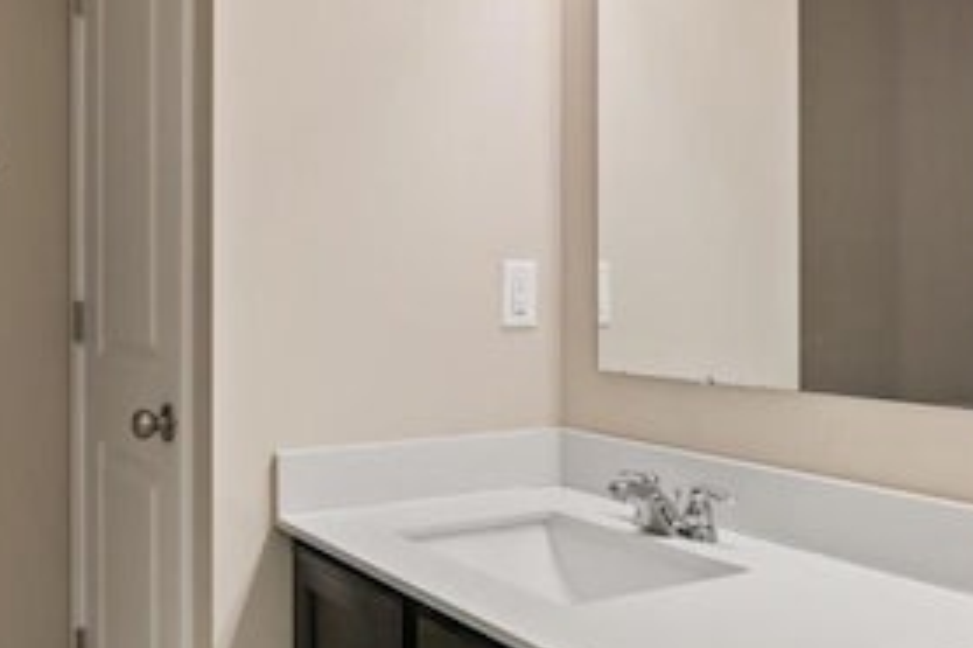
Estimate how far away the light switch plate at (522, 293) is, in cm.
189.9
